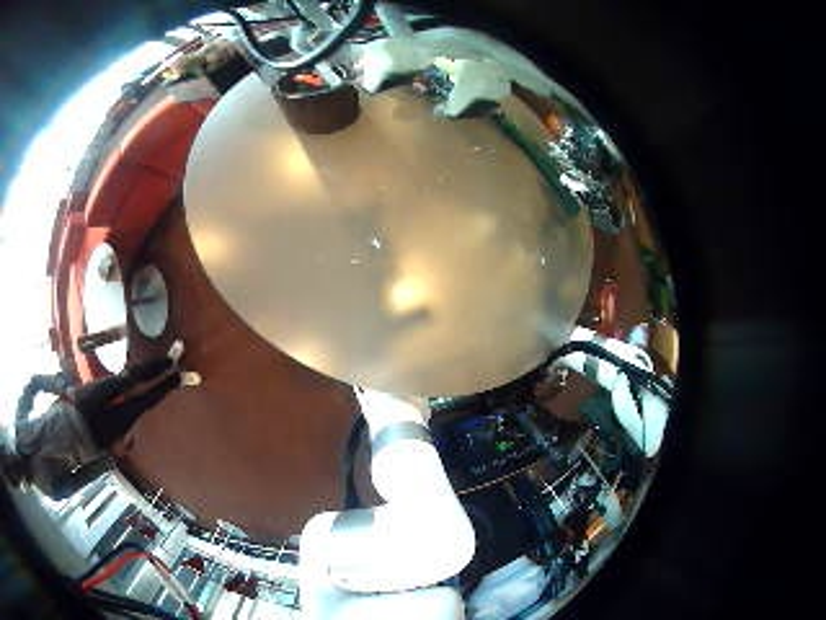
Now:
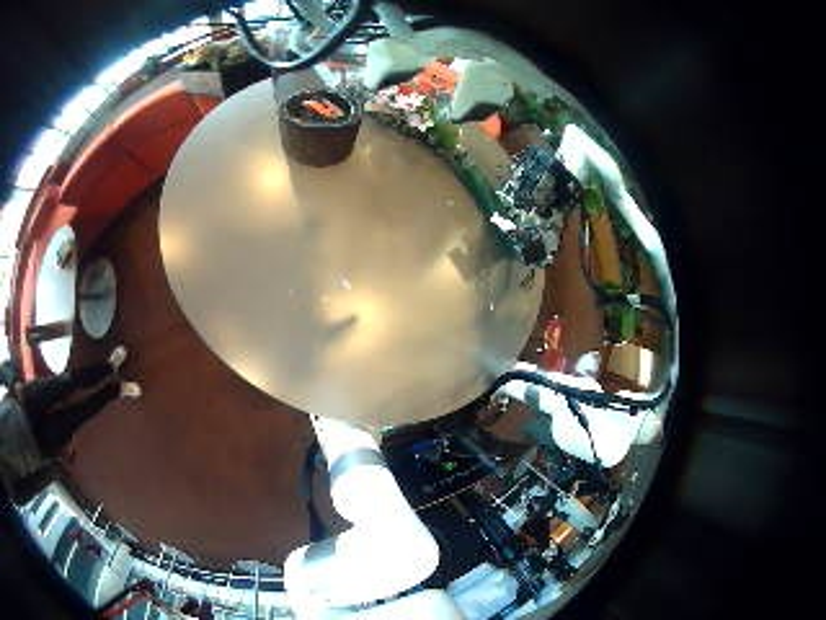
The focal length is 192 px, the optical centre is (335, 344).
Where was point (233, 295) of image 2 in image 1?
[272, 278]
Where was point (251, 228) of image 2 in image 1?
[279, 212]
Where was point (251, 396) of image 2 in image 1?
[307, 376]
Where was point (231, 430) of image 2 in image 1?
[288, 409]
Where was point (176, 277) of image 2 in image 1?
[215, 273]
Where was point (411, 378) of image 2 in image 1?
[461, 347]
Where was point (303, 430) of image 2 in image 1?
[357, 408]
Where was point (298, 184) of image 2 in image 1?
[316, 161]
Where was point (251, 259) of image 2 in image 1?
[284, 241]
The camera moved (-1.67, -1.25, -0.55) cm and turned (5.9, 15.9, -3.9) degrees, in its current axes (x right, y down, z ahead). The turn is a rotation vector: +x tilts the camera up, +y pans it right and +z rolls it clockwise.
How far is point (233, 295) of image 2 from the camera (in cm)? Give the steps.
Same point in image 1: (272, 278)
Lens distortion: too large to triangulate
Depth by eye ~ 26.4 cm
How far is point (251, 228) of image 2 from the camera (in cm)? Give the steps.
Same point in image 1: (279, 212)
Lens distortion: too large to triangulate
Depth by eye ~ 25.0 cm
